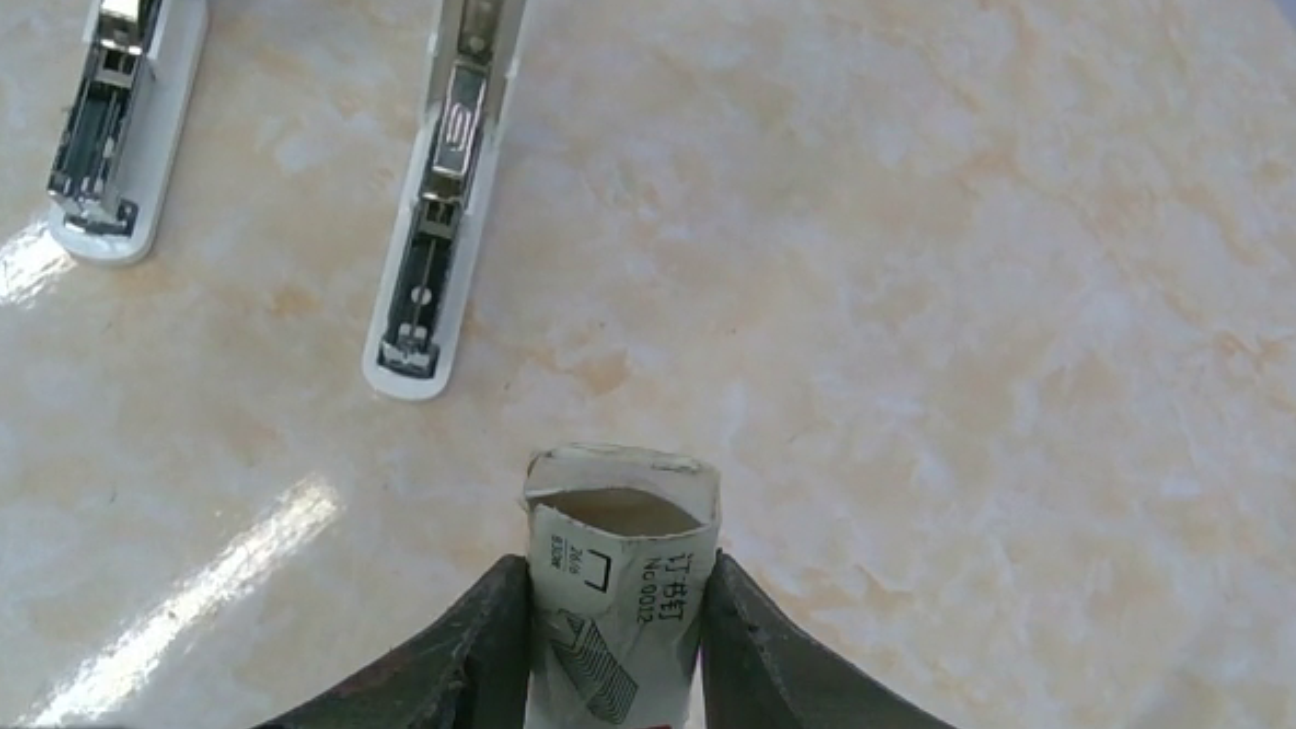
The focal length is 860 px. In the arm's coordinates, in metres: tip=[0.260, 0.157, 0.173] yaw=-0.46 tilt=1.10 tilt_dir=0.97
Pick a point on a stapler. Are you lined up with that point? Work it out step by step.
Stapler: pixel (145, 27)
Spot straight below the gripper: (617, 572)
Gap right in the image: about -0.122 m
Gap up in the image: about 0.175 m
Image right, in the arm's axes = (cos(yaw), sin(yaw)) = (cos(-0.46), sin(-0.46)) = (0.896, -0.444)
Image up, in the arm's axes = (-sin(yaw), cos(yaw)) = (0.444, 0.896)
Move = gap right * image right + gap up * image up = -0.122 * (0.896, -0.444) + 0.175 * (0.444, 0.896) = (-0.032, 0.211) m
New position = tip + move = (0.260, 0.157) + (-0.032, 0.211) = (0.228, 0.368) m
Distance to move = sqrt((-0.032)^2 + 0.211^2) = 0.213 m
Lined up (within 0.02 m)? 0.213 >= 0.02, so no
